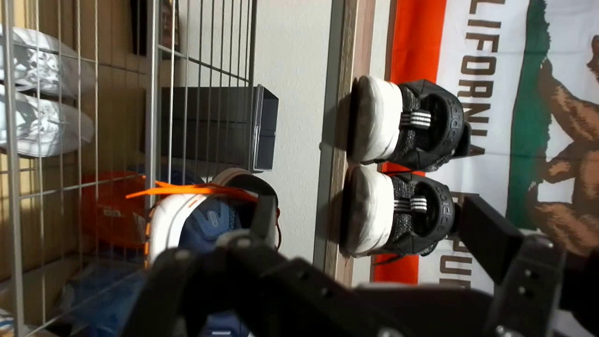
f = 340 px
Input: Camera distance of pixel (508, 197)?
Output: ~33.2 in.
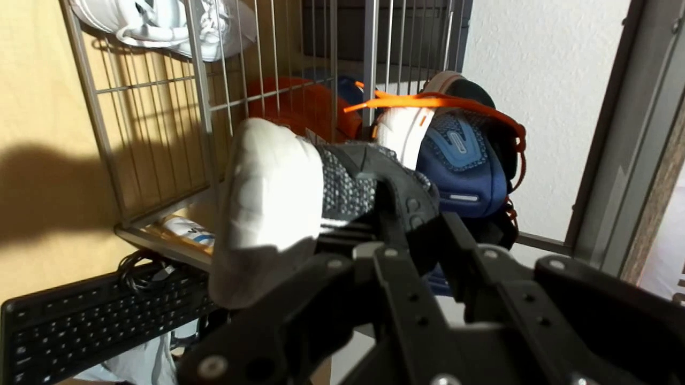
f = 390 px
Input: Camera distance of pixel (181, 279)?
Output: ~27.7 in.
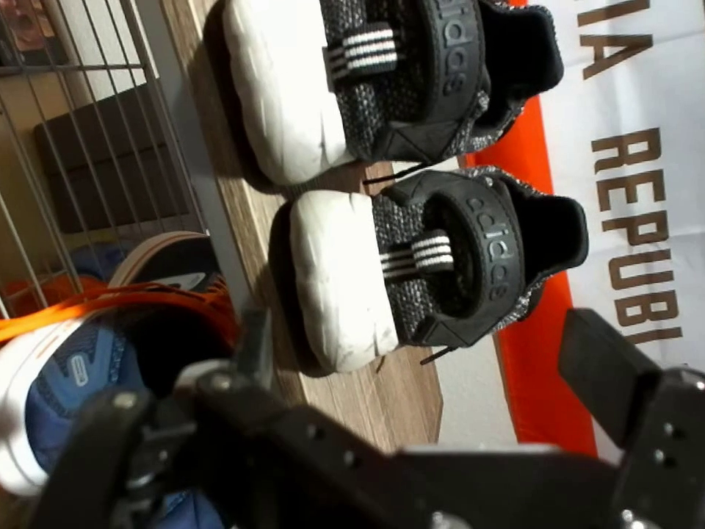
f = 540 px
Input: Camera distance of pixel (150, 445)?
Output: ~4.1 in.
